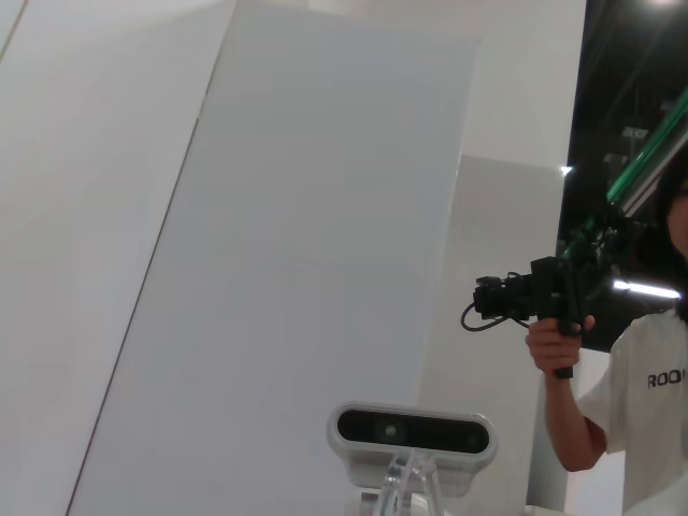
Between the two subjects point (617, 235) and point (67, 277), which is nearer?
point (67, 277)

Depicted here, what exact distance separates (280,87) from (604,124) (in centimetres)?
522.1

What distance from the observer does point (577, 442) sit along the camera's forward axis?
1.117 meters

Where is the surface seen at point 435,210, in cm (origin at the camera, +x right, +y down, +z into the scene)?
(14.3, -7.4, 95.0)

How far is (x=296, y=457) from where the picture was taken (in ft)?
2.713

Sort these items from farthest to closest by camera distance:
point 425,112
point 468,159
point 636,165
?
point 636,165, point 468,159, point 425,112

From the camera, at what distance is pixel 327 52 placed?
1055mm

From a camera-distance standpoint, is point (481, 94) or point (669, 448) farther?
point (481, 94)

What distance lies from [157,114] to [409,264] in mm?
396

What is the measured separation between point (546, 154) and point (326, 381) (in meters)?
1.703

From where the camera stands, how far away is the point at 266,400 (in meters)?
0.852

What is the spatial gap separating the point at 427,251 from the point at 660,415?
50.7 cm

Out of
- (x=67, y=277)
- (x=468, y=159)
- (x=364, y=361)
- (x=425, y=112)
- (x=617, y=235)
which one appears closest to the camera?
(x=67, y=277)

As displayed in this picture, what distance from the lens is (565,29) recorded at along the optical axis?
2.520 meters

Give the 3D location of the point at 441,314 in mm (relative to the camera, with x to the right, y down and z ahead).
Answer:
(334, 172, 2104)

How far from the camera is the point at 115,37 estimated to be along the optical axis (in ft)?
2.438

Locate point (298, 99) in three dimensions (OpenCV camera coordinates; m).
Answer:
(-0.060, -0.252, 1.021)

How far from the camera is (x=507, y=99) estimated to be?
241.6cm

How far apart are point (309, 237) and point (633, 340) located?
654 mm

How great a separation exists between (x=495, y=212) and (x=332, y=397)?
1.524m

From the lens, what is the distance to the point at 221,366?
2.846ft

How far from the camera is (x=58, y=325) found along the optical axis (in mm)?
720

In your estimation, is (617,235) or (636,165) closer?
(617,235)
